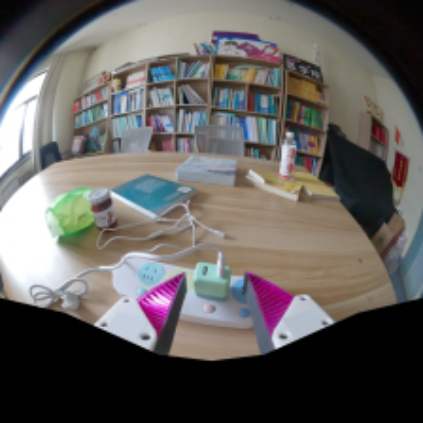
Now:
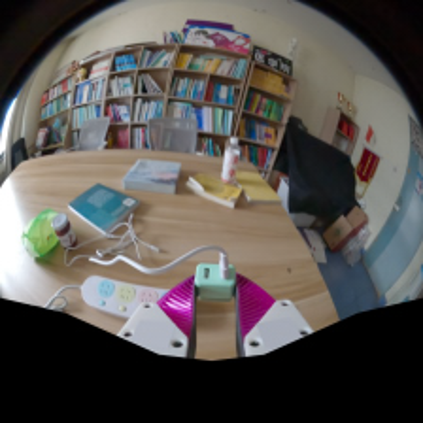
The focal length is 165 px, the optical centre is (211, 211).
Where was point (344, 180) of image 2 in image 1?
[383, 186]
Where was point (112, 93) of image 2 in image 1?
[152, 103]
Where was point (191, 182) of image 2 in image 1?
[251, 175]
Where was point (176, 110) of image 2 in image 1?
[220, 120]
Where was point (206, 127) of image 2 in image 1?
[252, 137]
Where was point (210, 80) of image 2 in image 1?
[250, 89]
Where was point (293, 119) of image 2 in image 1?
[332, 127]
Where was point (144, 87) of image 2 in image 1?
[185, 98]
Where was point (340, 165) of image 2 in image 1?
[379, 171]
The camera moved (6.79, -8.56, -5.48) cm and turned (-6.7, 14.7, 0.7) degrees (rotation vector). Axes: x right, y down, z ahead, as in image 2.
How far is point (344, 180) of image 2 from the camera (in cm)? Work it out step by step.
Same point in image 1: (383, 186)
Lens distortion: too large to triangulate
Estimated depth ≈ 172.8 cm
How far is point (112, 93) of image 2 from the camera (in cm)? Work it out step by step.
Same point in image 1: (152, 103)
Lens distortion: too large to triangulate
Estimated depth ≈ 124.4 cm
